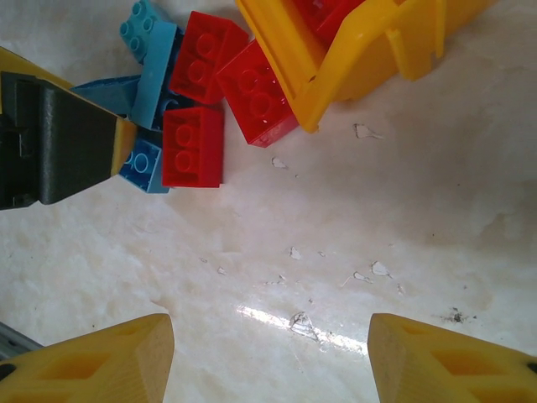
(1) Which side of the gripper jaws is the small red lego at <248, 83> on in the image, right or left?
A) right B) left
Solution: B
(2) Does steering the gripper right carry it away from the blue brick at <143, 168>?
A) Yes B) No
Solution: A
(3) would the gripper's fingertips end up beyond the small red lego at <248, 83> after going 20 cm forward?
A) Yes B) No
Solution: A
(4) For the small red lego at <248, 83> to reach the blue brick at <143, 168>, which vertical direction in the image does it need to move?
A) up B) down
Solution: B
